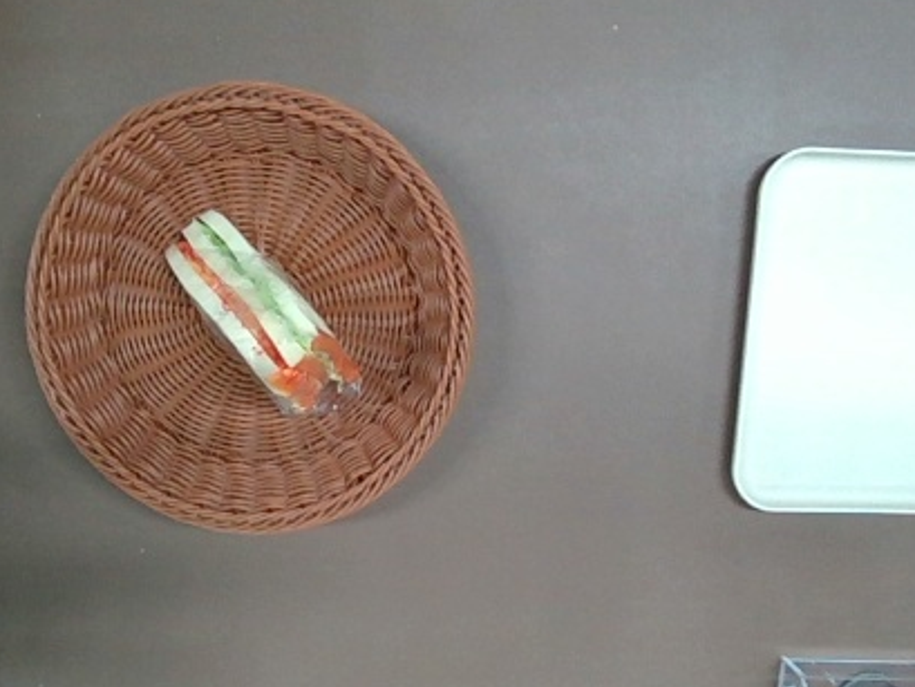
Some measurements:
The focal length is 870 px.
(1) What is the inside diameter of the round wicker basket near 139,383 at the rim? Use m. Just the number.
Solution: 0.272
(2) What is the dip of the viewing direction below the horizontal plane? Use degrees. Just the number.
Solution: 82
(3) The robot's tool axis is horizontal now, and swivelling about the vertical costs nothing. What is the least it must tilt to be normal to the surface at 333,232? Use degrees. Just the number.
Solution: 89
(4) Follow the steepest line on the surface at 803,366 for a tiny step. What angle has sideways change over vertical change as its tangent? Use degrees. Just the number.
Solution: 89
